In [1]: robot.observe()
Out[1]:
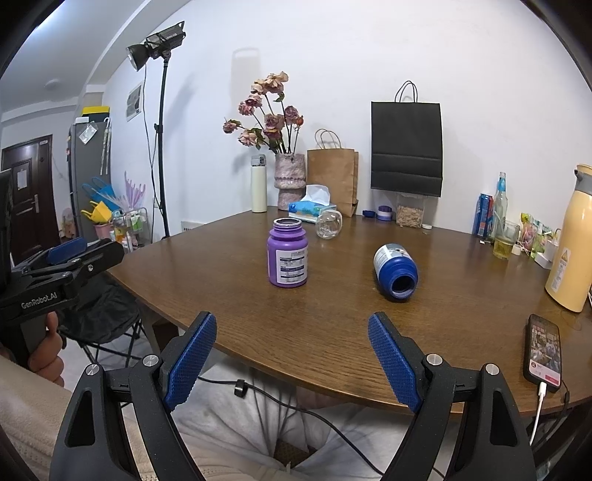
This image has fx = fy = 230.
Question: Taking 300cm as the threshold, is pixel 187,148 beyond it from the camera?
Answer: no

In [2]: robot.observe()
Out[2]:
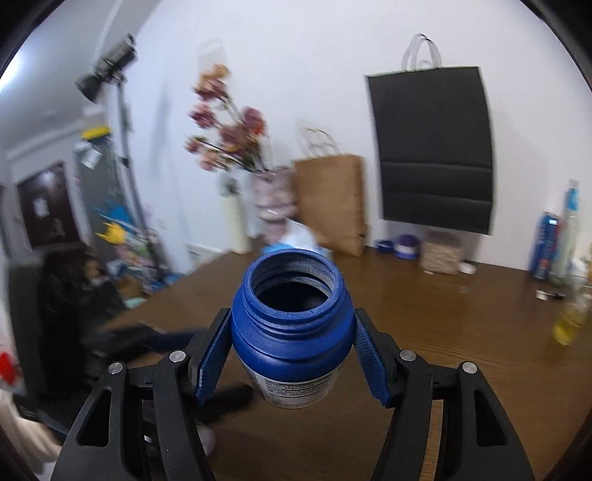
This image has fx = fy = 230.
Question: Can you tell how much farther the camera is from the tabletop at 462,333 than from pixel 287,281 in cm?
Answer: Relative to pixel 287,281, the tabletop at 462,333 is further back by 16.7cm.

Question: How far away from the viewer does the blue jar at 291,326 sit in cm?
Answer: Measured from the camera, the blue jar at 291,326 is 7.9cm away.

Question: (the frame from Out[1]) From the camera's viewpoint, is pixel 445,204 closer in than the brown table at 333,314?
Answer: no

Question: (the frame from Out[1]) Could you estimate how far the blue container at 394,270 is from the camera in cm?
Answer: The blue container at 394,270 lies at roughly 29.5cm from the camera.

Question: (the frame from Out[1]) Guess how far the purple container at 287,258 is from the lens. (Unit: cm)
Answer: Along the camera's viewing axis, the purple container at 287,258 is 33.0cm out.

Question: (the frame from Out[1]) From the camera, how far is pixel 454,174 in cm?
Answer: Measured from the camera, pixel 454,174 is 66.3cm away.

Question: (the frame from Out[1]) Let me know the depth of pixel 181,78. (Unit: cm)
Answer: In camera coordinates, pixel 181,78 has a depth of 108.8cm.

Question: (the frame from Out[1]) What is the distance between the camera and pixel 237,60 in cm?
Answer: Seen from the camera, pixel 237,60 lies at a depth of 88.7cm.

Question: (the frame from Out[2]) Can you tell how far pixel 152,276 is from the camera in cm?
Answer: Looking through the camera, pixel 152,276 is about 167.8cm away.

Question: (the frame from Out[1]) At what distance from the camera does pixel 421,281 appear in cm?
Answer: Pixel 421,281 sits 36.1cm from the camera.

